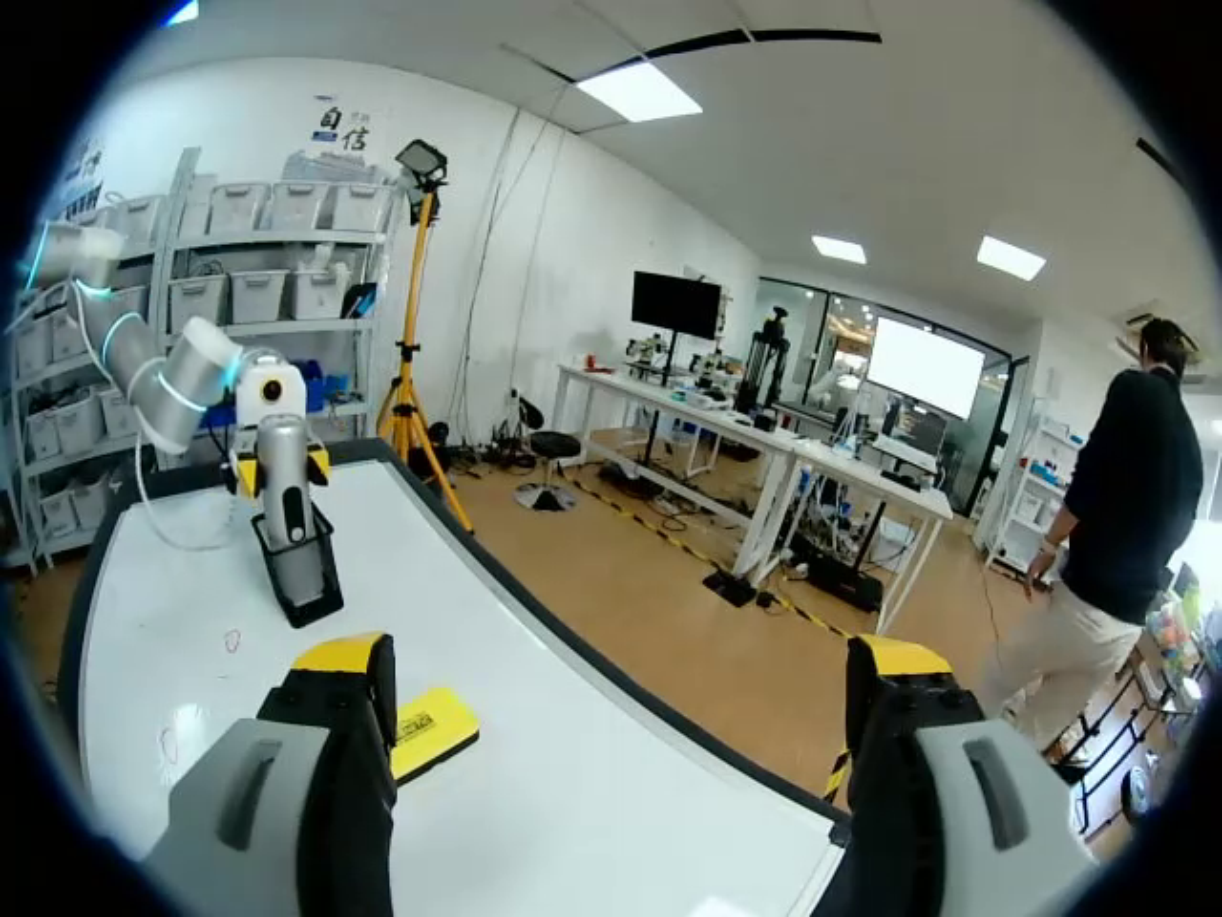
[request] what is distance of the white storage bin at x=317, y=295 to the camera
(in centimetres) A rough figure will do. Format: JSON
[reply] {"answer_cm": 130}
